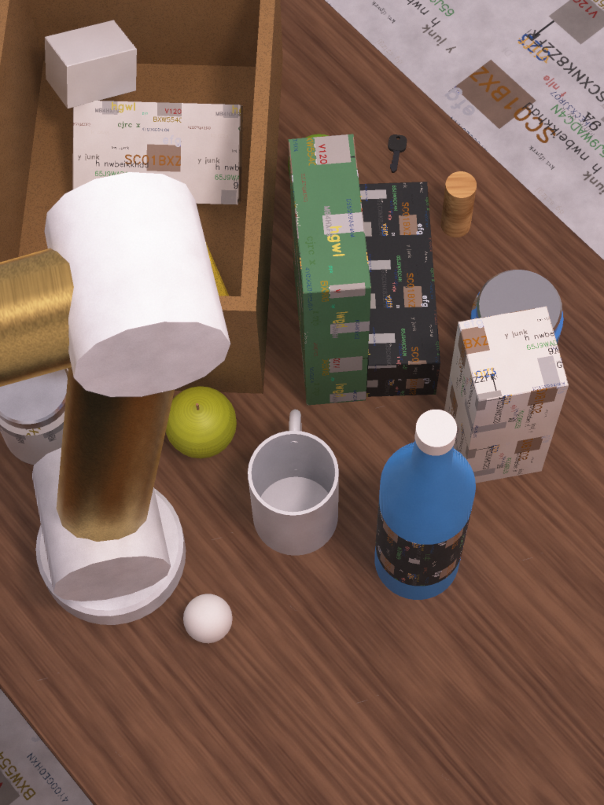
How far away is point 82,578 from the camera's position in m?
1.373

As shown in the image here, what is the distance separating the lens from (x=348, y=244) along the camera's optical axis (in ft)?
4.486

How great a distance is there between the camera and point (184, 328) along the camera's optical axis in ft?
3.319

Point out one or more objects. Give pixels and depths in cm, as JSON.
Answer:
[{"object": "key", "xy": [396, 149], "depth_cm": 166.4}]

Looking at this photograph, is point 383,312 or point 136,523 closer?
point 136,523

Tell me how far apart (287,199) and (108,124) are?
0.622 ft

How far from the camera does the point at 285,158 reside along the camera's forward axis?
1.667m

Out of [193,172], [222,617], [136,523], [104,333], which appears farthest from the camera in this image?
[193,172]

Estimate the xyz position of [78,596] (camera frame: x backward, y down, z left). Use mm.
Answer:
(-1410, 164, 190)

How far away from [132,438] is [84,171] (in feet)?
1.652

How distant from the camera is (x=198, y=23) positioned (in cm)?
164.6

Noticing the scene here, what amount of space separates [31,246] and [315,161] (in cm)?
36.1

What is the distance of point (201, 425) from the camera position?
148.7 cm

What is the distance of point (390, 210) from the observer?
1560 millimetres

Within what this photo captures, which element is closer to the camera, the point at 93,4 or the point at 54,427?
the point at 54,427

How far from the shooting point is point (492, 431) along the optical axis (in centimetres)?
141.2

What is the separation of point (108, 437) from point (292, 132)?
59.8cm

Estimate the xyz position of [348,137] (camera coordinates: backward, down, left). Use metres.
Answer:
(-1.410, -0.225, -0.039)
